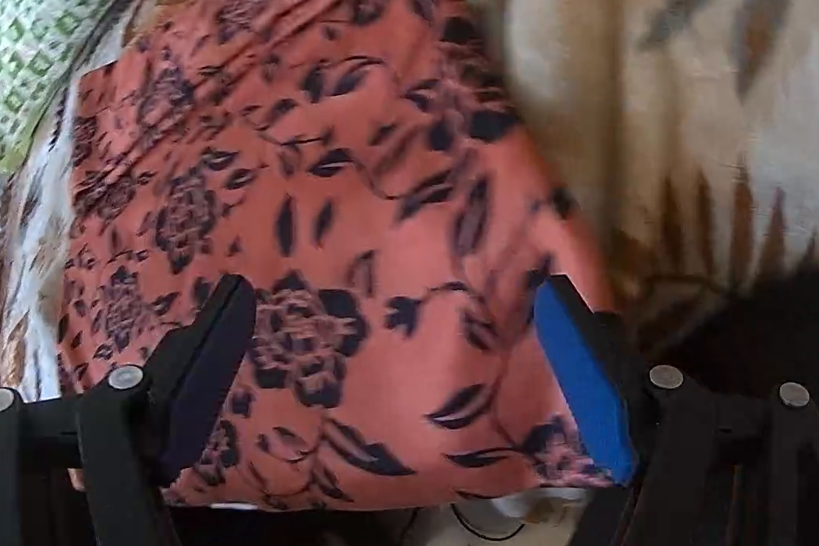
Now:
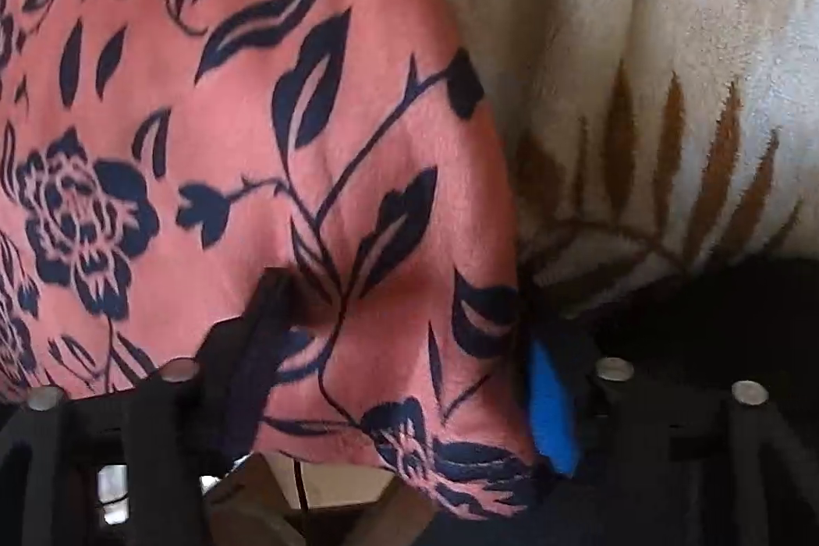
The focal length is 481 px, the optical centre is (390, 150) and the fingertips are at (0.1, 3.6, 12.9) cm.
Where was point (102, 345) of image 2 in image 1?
[315, 429]
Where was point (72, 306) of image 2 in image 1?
[289, 402]
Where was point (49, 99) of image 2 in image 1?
[267, 252]
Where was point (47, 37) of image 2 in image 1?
[255, 208]
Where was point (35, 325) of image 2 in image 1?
[245, 424]
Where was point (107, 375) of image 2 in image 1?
[315, 453]
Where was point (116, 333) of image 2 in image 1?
[327, 418]
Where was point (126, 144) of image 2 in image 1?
[342, 277]
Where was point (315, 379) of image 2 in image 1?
[487, 417]
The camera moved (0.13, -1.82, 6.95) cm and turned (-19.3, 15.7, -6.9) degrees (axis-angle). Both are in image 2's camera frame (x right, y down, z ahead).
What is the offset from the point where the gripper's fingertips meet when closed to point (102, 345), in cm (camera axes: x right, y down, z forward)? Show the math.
Same point in image 1: (315, 429)
Lens distortion: significant, but it mostly cancels in the depth
Without the rotation = (315, 429) rotated by (19.3, -15.7, 6.9) degrees = (165, 238)
Parallax in y = 238 - 345 = -107 px
Pixels from centre = 238 - 150 = 88 px
Depth = (focal length × move down - pixels from centre × move ahead) / parallax = (481 × (-1.82) - 88 × 6.95) / (-107) = (-875.42 - 611.6) / (-107) = -1487.02 / (-107) = 13.9 cm
Right of the camera ≈ -10.3 cm
Down from the camera ≈ 7.0 cm
Offset = (right, down, depth) - fingertips = (-10.3, 7.0, 13.9) - (0.1, 3.6, 12.9) = (-10.4, 3.4, 1.0) cm
Would the fingertips close on that exact spot? no
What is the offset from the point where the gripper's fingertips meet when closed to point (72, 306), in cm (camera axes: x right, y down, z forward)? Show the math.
Same point in image 1: (289, 402)
Lens distortion: significant, but it mostly cancels in the depth
Without the rotation = (289, 402) rotated by (19.3, -15.7, 6.9) degrees = (137, 214)
Parallax in y = 214 - 306 = -92 px
Pixels from centre = 214 - 150 = 64 px
Depth = (focal length × move down - pixels from centre × move ahead) / parallax = (481 × (-1.82) - 64 × 6.95) / (-92) = (-875.42 - 444.8) / (-92) = -1320.22 / (-92) = 14.4 cm
Right of the camera ≈ -11.9 cm
Down from the camera ≈ 5.8 cm
Offset = (right, down, depth) - fingertips = (-11.9, 5.8, 14.4) - (0.1, 3.6, 12.9) = (-12.0, 2.2, 1.5) cm
Would the fingertips close on that exact spot? no
